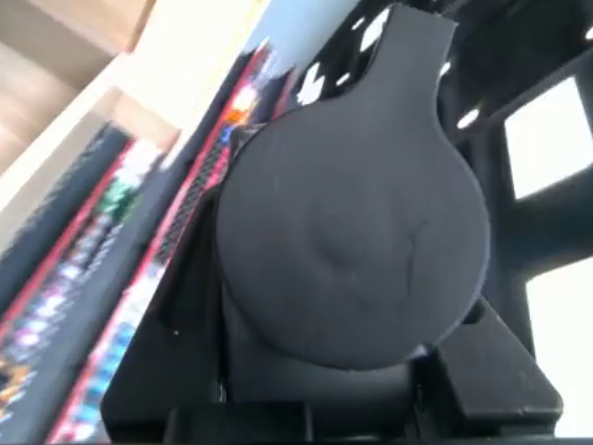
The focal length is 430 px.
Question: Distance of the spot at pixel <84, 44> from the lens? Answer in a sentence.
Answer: The depth of the spot at pixel <84, 44> is 79.6 cm.

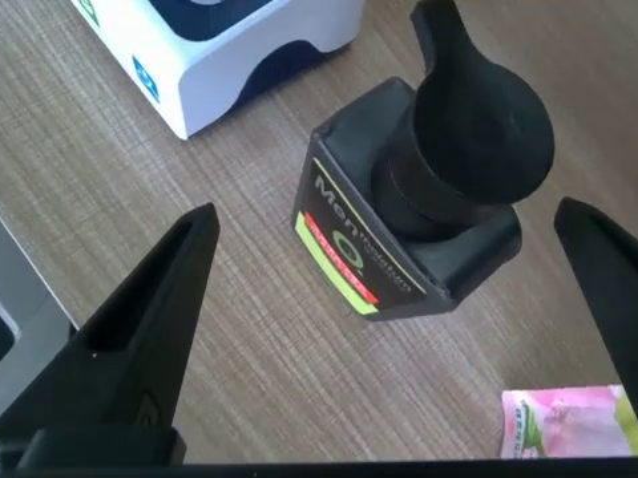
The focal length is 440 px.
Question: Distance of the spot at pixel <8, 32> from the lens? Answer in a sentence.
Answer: The depth of the spot at pixel <8, 32> is 20.7 cm.

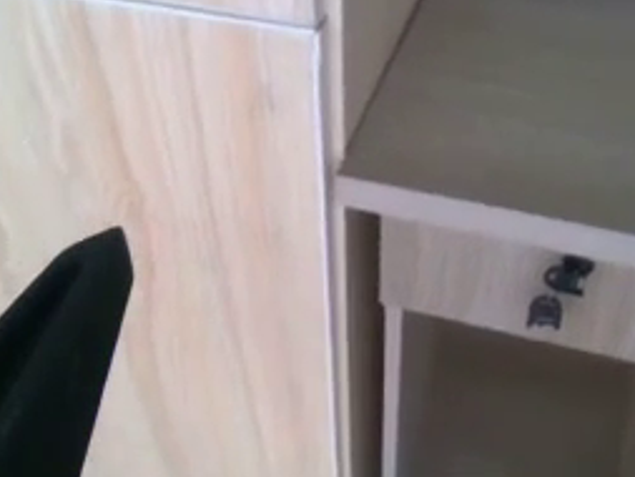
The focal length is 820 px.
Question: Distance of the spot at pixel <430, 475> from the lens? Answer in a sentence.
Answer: The depth of the spot at pixel <430, 475> is 100.6 cm.

